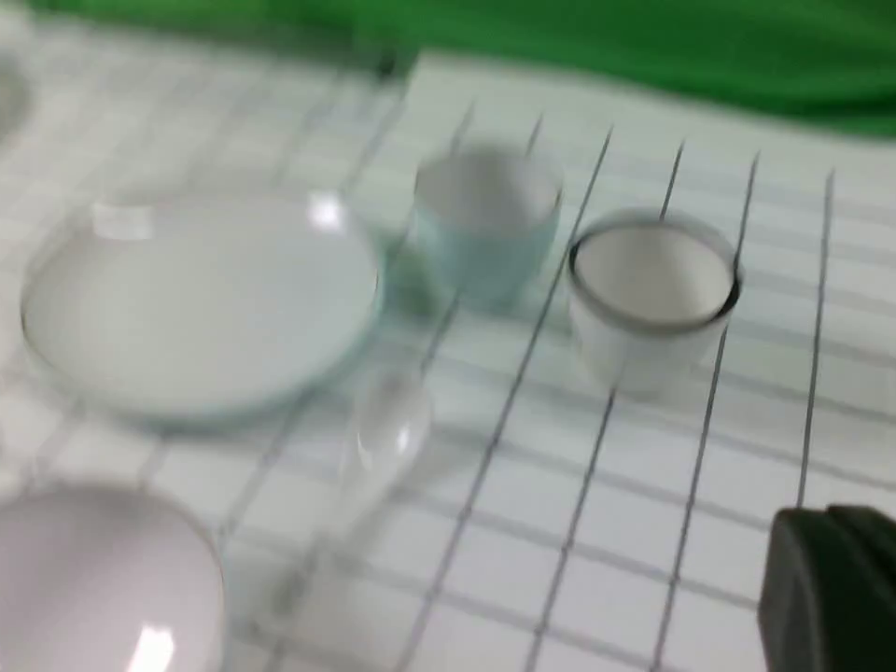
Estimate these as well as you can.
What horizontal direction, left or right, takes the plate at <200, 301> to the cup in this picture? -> right
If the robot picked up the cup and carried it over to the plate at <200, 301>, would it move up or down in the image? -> down
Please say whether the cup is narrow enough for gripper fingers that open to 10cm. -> yep
